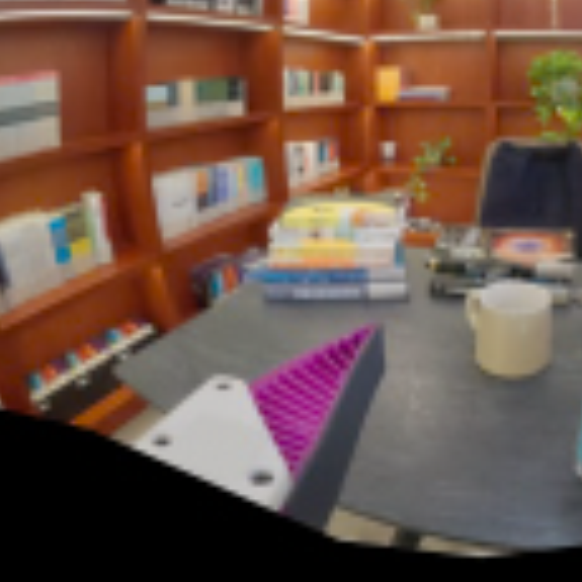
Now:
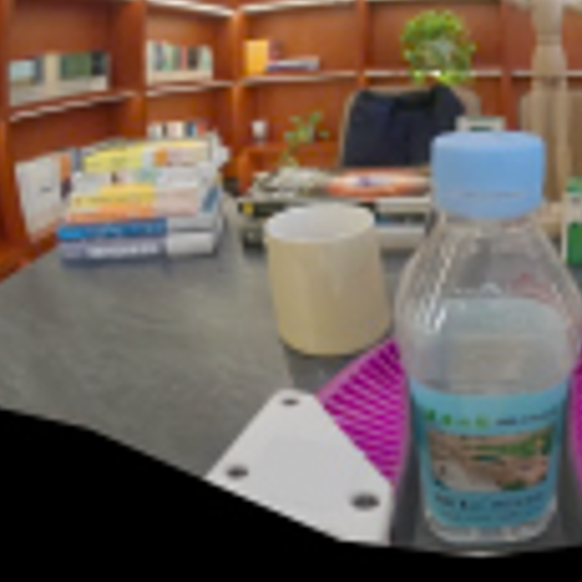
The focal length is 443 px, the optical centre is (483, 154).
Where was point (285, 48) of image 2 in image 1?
[416, 76]
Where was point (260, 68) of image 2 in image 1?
[392, 94]
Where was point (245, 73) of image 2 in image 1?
[377, 98]
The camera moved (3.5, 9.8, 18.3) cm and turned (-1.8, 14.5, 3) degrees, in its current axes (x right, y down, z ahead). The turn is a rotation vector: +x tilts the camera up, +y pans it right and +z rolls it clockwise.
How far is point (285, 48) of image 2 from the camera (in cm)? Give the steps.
Match in image 1: (416, 76)
Lens distortion: too large to triangulate
Depth by eye ≈ 248.0 cm
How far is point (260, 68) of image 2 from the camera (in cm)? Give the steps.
Match in image 1: (392, 94)
Lens distortion: too large to triangulate
Depth by eye ≈ 235.9 cm
